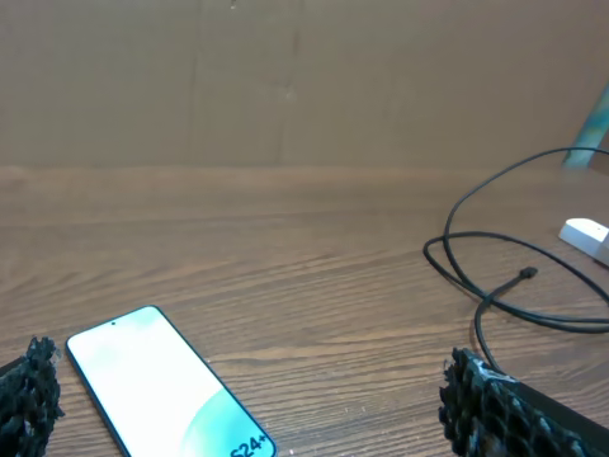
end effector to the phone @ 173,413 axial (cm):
11.1
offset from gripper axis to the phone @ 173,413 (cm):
left 5.3; down 14.6
